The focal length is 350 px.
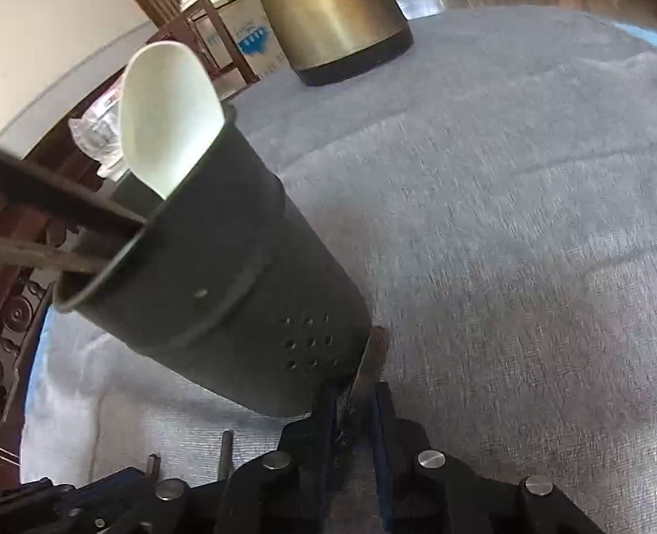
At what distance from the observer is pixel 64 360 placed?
29.5 cm

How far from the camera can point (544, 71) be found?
20.8 centimetres

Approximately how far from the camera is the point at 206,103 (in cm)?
8.3

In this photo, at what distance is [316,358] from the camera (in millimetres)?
116

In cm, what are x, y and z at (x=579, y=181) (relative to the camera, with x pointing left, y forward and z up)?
(-12.3, 13.7, 4.6)

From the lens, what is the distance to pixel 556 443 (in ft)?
0.27

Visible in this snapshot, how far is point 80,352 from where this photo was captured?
0.28 m

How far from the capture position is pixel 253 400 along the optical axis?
0.394 ft

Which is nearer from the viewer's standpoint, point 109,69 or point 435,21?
point 435,21

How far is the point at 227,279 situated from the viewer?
87mm

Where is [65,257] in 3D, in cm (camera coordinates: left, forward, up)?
(8.8, 9.3, 0.6)

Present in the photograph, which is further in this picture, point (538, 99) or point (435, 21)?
point (435, 21)

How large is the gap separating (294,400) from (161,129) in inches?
4.00

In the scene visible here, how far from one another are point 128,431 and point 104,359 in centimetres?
9.2

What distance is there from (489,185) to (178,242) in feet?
0.49

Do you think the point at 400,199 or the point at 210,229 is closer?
the point at 210,229

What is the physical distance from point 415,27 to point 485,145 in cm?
34.9

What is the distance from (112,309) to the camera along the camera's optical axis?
0.251 ft

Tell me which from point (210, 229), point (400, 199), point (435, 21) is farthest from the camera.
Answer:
point (435, 21)

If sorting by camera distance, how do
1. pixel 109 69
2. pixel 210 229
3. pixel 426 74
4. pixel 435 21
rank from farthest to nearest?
pixel 109 69 > pixel 435 21 > pixel 426 74 > pixel 210 229

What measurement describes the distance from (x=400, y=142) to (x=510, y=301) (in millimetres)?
141

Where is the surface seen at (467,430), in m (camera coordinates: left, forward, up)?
(-0.046, 0.101, -0.054)

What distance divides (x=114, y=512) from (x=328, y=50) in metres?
0.42
